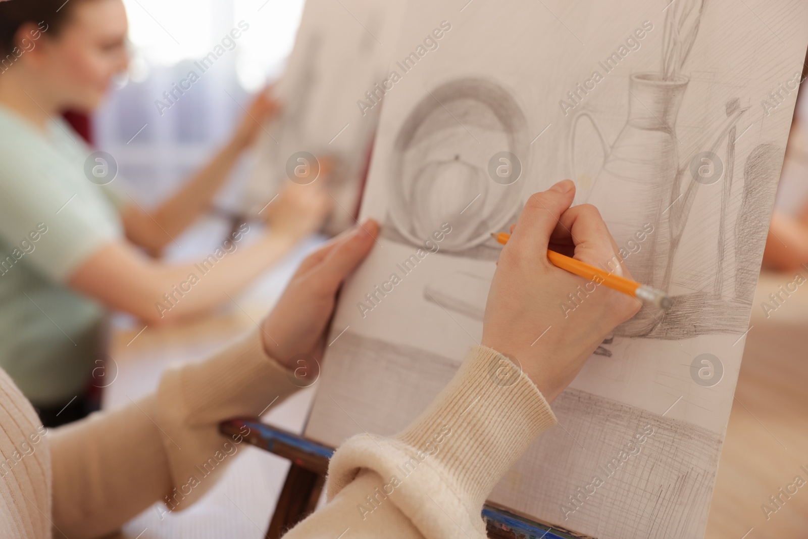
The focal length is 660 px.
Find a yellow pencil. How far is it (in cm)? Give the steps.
Position in the image: (603, 277)
Opposite edges: (493, 234), (672, 303)
Apparent size = sqrt((672 - 493)^2 + (303 - 234)^2) = 192 px
Physical size ≈ 11.0 cm
Depth = focal length * physical size / apparent size = 660 * 11.0 / 192 = 37.8 cm
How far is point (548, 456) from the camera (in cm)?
44.0
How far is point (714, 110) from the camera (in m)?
0.416
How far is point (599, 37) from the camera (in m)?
0.451
